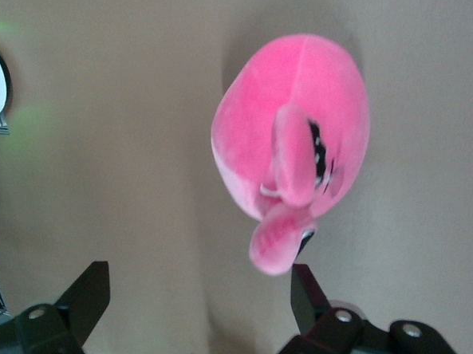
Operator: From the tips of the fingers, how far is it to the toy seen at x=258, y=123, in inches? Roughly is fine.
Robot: roughly 5 in
